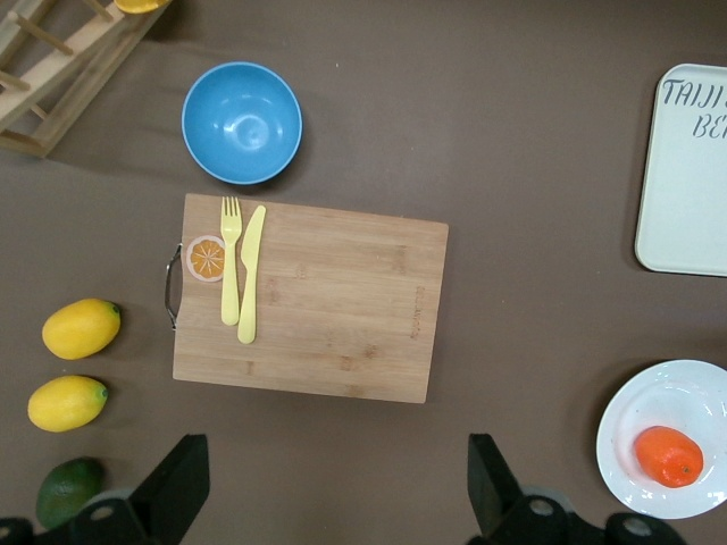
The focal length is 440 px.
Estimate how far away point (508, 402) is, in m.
0.597
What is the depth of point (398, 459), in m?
0.597
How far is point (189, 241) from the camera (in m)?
0.544
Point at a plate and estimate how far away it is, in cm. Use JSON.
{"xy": [679, 394], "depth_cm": 60.6}
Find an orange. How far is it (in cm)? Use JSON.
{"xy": [667, 454], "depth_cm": 55.8}
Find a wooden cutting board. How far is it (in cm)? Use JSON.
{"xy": [349, 281], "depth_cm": 55.9}
